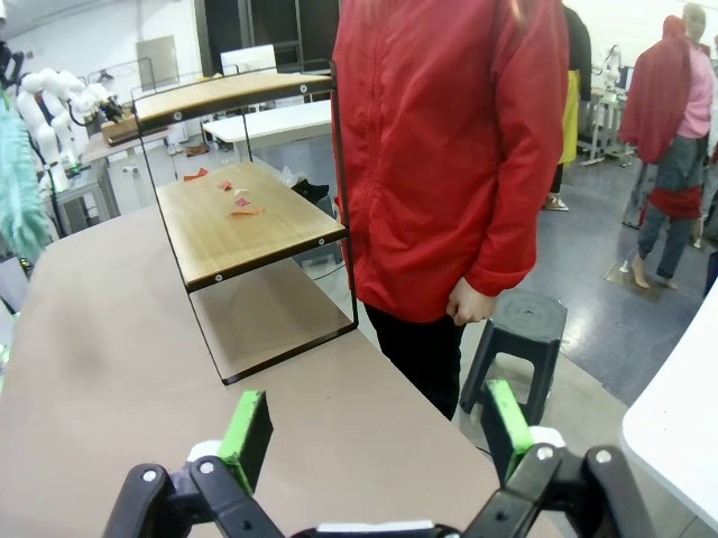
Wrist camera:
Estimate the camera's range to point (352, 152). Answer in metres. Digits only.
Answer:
0.64
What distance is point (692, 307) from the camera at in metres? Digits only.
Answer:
1.64
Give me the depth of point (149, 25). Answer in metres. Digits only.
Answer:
4.65
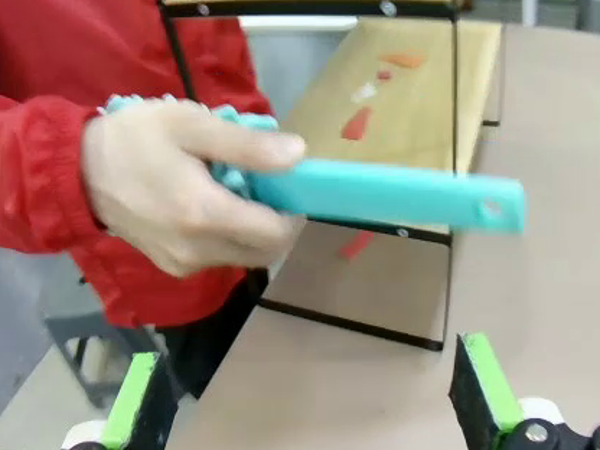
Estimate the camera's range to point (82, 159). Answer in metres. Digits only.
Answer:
0.26
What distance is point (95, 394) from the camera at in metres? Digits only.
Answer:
1.42
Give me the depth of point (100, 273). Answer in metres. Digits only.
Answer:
0.64
